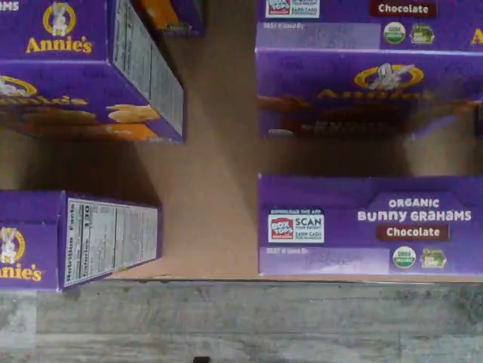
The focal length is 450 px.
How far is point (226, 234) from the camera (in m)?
0.41
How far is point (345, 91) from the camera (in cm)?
26.1
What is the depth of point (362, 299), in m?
0.46
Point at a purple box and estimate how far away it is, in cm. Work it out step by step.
Position in the image: (64, 240)
Endpoints: (80, 283), (81, 195)
Size in the image = √((81 - 80)² + (283 - 195)²) = 88 px
Actual size ≈ 4.4 cm
Distance = focal length × actual size / size in the image = 450 × 4.4 / 88 = 22.5 cm
